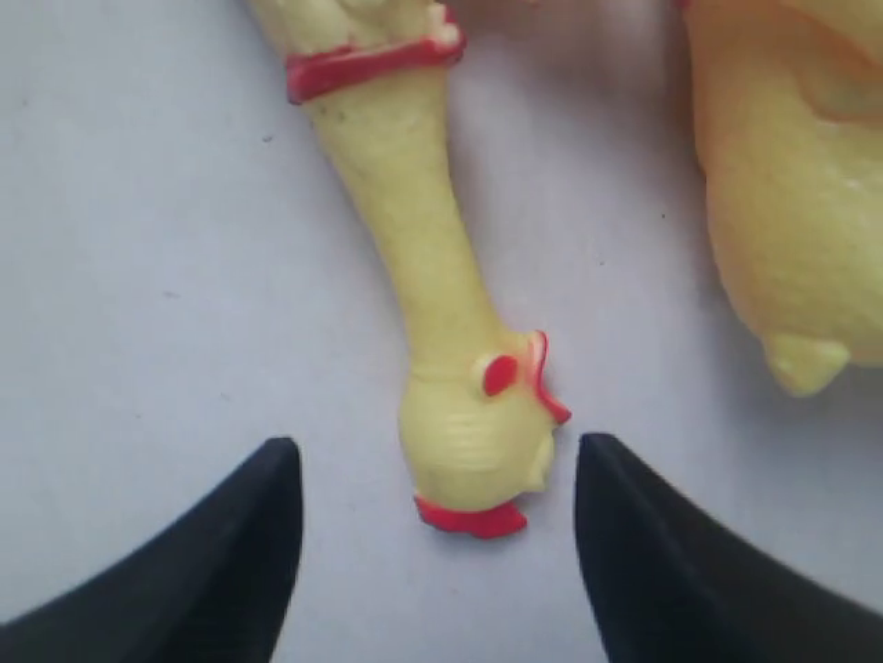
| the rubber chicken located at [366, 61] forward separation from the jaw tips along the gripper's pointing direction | 7.5 centimetres |
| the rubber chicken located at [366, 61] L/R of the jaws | Left |
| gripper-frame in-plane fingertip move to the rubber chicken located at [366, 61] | Left: 1.6 centimetres and up: 6.9 centimetres |
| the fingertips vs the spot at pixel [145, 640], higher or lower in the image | Higher |
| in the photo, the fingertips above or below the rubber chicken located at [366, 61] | Below |
